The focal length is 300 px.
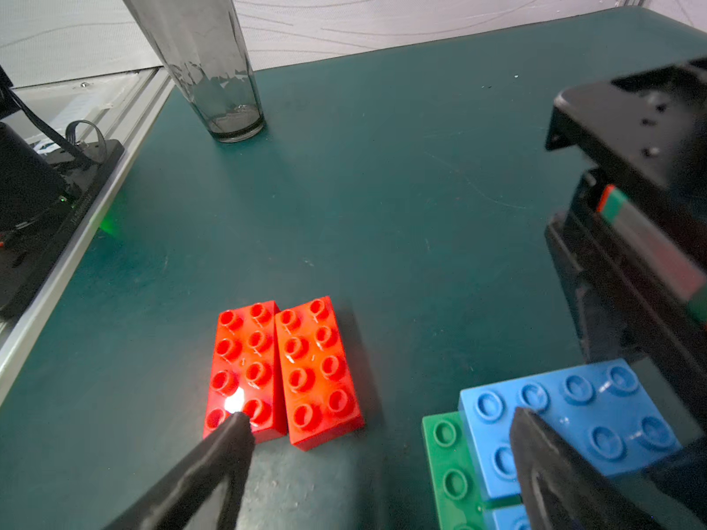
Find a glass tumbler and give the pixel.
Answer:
(213,69)

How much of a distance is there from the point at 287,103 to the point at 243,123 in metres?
0.089

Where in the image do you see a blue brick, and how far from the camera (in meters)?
[585, 413], 0.102 meters

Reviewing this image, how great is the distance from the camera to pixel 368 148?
30.1cm

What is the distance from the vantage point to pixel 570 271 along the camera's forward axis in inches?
3.88

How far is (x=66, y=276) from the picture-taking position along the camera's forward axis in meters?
0.237

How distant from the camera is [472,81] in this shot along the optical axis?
0.367 m

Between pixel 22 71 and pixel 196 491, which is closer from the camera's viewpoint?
pixel 196 491

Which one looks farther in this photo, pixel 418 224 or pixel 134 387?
pixel 418 224

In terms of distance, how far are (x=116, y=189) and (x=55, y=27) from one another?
1.189 feet

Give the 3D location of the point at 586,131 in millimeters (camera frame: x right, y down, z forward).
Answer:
(61, -33, 75)

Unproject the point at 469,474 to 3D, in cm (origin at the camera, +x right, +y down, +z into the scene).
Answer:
(4.4, 7.3, 10.9)

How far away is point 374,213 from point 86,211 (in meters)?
0.256

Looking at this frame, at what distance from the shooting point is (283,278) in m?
0.213

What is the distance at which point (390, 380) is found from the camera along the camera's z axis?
0.165 metres

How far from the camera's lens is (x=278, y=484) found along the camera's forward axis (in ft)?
0.467

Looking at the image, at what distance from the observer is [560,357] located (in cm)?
16.1

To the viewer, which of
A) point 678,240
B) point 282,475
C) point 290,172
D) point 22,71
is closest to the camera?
point 678,240

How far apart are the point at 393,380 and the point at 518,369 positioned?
0.069m
